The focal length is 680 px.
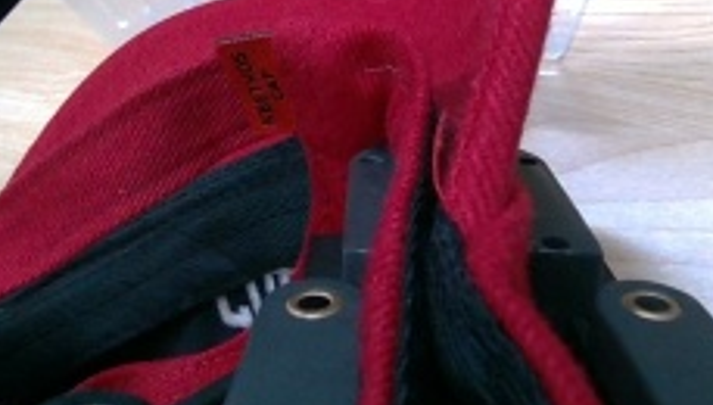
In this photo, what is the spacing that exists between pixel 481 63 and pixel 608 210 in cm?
13.4

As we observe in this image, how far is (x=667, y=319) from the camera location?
0.07m

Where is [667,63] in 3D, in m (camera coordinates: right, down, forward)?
(0.107, -0.048, 0.225)

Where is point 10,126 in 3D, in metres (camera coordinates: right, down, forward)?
(-0.226, -0.050, 0.450)

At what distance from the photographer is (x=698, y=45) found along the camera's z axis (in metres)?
0.22

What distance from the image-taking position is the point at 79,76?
0.44 meters

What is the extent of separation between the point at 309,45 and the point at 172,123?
0.124 ft

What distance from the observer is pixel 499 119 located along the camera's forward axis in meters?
0.08

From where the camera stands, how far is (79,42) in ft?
1.55

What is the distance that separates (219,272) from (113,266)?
24mm

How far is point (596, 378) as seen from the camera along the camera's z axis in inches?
2.86

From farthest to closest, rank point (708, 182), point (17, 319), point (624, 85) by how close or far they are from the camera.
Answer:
point (624, 85), point (708, 182), point (17, 319)

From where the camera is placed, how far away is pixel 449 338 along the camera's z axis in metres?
0.08

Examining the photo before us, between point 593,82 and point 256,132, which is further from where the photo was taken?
point 593,82

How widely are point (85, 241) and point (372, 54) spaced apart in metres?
0.08

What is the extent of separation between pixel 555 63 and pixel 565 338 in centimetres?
19.0

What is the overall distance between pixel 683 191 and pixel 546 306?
141 millimetres

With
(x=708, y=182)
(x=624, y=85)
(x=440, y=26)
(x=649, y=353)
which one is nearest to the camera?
(x=649, y=353)

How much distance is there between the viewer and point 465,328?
0.07m

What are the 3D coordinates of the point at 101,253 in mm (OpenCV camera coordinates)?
(-57, 11, 155)

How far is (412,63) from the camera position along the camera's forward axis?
0.384 ft

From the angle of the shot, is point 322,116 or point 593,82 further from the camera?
point 593,82

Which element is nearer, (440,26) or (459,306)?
(459,306)
